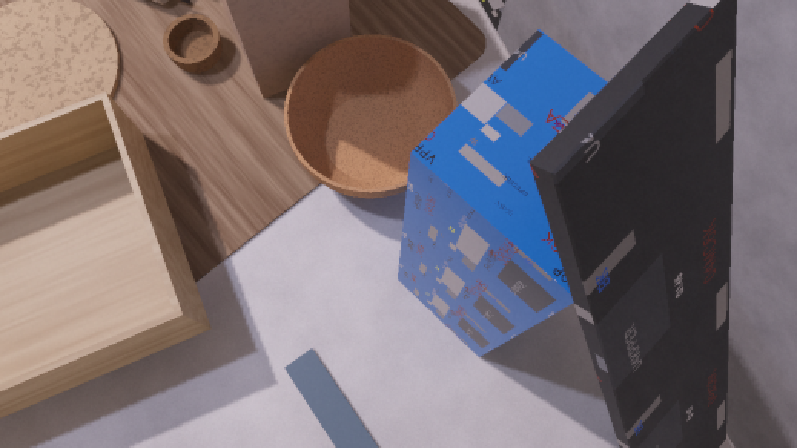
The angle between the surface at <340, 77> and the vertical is 35 deg.
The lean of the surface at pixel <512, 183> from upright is 90 deg.
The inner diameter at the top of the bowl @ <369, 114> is 85 mm.
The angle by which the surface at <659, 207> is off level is 59 deg.
